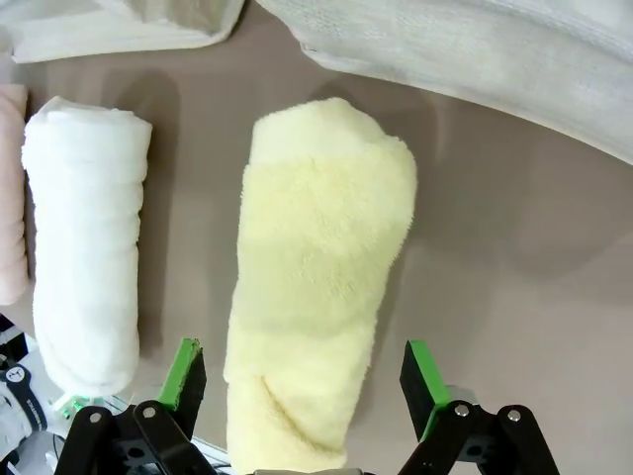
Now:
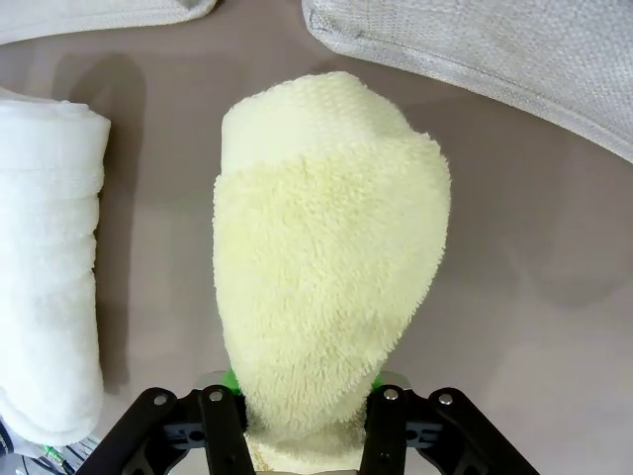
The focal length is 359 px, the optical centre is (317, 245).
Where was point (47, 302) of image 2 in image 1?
[98, 266]
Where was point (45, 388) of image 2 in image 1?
[90, 341]
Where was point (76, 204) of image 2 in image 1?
[125, 188]
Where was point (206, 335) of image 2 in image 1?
[228, 298]
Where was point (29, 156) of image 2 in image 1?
[88, 151]
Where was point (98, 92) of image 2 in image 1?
[141, 101]
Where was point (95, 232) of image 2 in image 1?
[140, 212]
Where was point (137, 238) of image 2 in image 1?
[174, 218]
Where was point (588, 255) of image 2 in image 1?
[552, 229]
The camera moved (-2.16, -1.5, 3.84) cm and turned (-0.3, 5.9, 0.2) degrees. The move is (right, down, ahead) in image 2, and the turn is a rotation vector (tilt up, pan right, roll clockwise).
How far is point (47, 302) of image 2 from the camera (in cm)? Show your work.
Same point in image 1: (98, 266)
Lens distortion: too large to triangulate
Estimated depth ≈ 13.8 cm
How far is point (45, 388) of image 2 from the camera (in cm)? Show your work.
Same point in image 1: (90, 341)
Lens distortion: too large to triangulate
Estimated depth ≈ 14.6 cm
